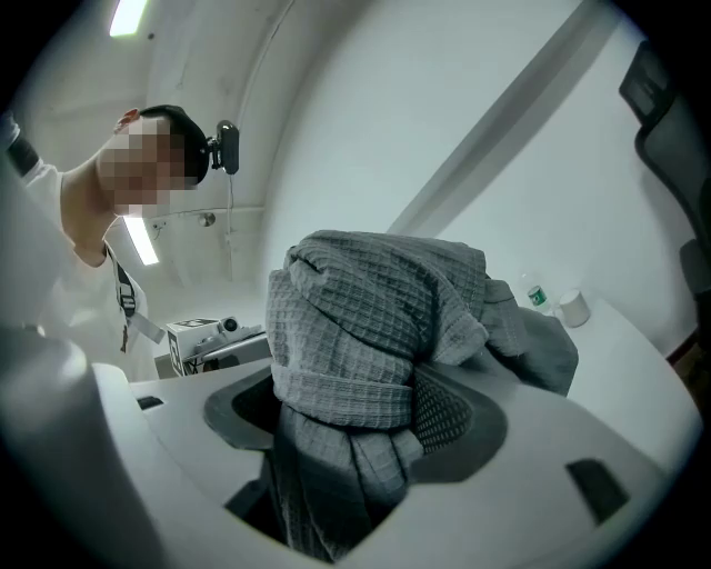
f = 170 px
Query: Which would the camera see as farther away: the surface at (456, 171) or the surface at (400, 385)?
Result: The surface at (456, 171)
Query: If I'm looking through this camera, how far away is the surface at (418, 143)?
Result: 58.5 cm
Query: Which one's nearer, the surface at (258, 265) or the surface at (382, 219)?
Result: The surface at (382, 219)
